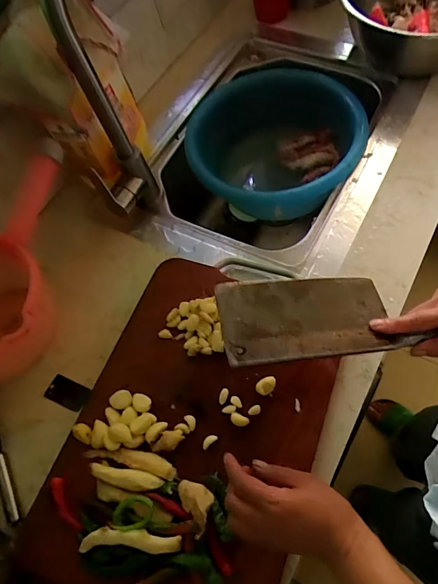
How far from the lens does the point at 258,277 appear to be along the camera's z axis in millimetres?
559

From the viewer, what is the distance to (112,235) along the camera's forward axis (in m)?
0.64

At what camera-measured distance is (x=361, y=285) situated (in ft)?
1.29

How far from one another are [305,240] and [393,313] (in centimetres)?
17.3

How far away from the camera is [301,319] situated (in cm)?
35.6

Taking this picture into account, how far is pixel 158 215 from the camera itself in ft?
2.14

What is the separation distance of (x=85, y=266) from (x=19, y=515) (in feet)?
1.13

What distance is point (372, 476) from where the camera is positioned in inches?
40.51

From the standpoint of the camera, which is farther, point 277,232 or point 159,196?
point 277,232

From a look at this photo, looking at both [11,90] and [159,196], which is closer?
[11,90]

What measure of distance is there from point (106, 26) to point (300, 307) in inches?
16.07

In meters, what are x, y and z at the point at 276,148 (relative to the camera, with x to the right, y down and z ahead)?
(0.127, -0.290, 0.790)

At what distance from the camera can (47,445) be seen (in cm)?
50.0

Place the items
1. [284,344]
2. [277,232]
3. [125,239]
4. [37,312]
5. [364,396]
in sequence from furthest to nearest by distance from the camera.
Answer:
[277,232] → [125,239] → [37,312] → [364,396] → [284,344]

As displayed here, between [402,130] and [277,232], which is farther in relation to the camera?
[277,232]

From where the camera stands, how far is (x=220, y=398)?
448 mm

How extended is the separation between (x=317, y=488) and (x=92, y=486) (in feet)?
0.82

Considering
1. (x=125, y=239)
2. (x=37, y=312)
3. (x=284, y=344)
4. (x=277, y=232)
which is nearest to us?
(x=284, y=344)

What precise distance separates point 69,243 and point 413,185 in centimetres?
55.0

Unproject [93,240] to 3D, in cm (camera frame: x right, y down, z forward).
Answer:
(-18.6, -7.6, 64.9)

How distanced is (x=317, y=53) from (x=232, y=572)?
85.9 cm

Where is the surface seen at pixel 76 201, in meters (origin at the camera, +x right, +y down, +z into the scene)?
(-0.218, -0.141, 0.676)

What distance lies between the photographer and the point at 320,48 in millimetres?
761
